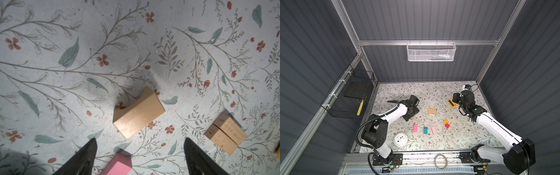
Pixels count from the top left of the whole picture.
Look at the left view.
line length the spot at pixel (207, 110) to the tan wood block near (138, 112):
0.135 m.
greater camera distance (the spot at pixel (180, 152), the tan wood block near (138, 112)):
The spot at pixel (180, 152).
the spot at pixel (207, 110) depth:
0.175 m.
